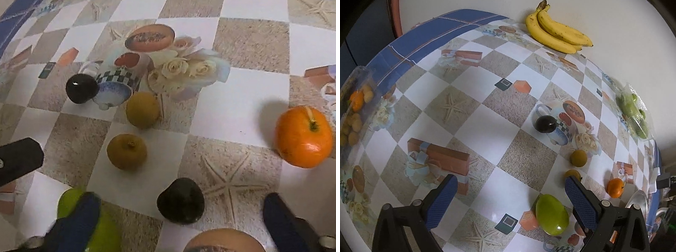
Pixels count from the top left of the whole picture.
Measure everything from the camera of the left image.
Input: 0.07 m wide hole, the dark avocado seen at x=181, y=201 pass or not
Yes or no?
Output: yes
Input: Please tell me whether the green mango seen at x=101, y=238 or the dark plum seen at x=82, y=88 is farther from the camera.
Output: the dark plum
